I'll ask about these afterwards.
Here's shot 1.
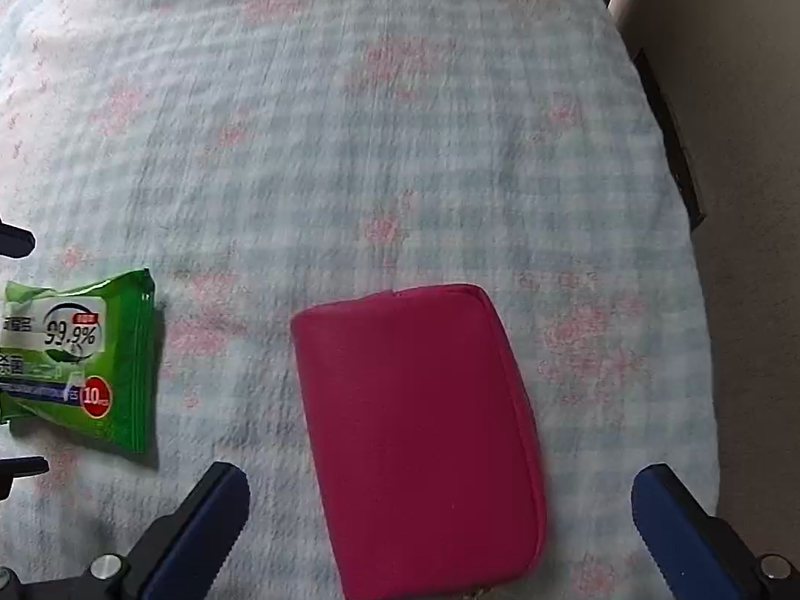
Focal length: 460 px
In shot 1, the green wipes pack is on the left.
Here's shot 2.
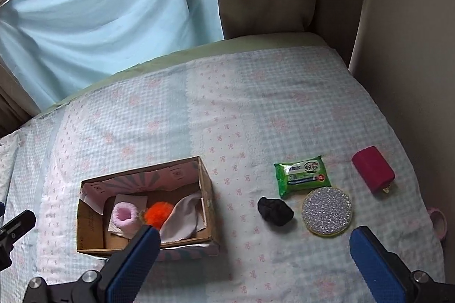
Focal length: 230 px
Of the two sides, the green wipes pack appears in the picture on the right.
